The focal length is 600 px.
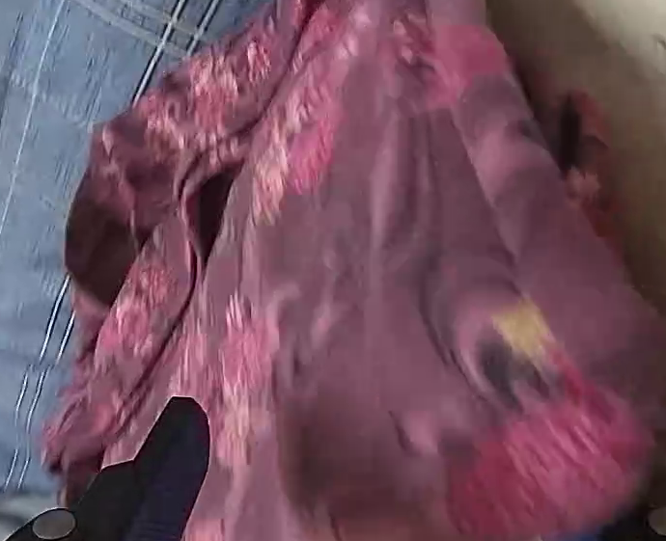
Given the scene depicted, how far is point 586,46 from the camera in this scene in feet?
0.428

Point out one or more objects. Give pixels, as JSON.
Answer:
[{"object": "garment", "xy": [369, 250]}]

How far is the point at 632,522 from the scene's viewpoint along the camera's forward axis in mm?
78

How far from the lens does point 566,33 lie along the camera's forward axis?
5.40 inches

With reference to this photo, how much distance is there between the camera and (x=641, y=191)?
11.4 centimetres
